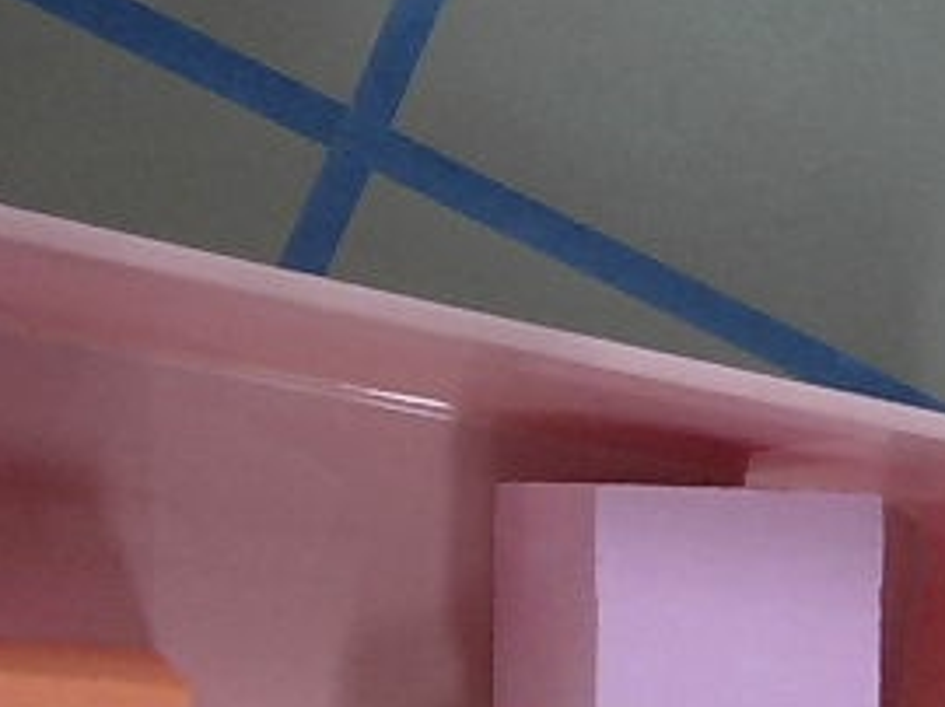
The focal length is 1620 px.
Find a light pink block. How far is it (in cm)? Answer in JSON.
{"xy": [684, 631], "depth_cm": 29.7}
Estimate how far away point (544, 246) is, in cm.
36.1
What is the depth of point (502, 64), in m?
0.360
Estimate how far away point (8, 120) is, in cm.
32.3
